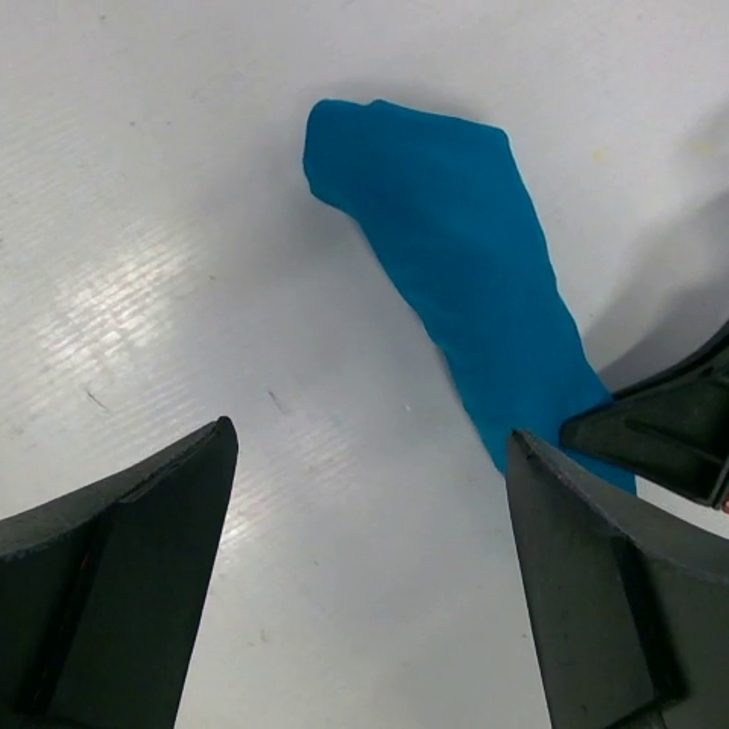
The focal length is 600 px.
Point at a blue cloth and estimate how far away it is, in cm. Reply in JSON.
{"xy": [430, 183], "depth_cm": 27.3}
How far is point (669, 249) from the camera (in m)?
0.36
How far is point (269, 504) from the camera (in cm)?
31.6
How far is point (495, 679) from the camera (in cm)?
37.7
